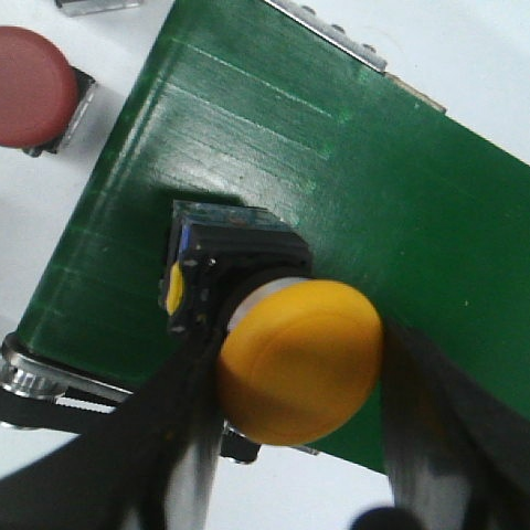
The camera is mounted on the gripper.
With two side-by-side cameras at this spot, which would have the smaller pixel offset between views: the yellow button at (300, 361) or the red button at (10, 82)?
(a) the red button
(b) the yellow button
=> a
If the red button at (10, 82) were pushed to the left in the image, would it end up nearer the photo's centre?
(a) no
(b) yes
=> a
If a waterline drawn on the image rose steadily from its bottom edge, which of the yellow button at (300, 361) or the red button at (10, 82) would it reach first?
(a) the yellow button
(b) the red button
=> a
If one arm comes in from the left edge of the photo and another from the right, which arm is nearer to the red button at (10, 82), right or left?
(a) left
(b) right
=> a
